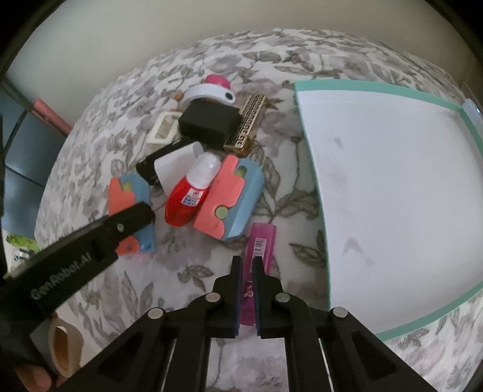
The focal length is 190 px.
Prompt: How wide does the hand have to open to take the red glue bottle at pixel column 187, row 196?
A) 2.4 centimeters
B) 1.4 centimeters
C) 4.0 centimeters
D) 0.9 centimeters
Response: A) 2.4 centimeters

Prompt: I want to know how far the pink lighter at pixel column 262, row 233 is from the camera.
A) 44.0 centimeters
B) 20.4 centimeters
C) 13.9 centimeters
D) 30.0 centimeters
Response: C) 13.9 centimeters

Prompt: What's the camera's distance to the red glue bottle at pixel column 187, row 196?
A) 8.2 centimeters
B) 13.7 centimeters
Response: B) 13.7 centimeters

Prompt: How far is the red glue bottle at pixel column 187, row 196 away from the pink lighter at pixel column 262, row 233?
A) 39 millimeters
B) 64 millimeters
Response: B) 64 millimeters

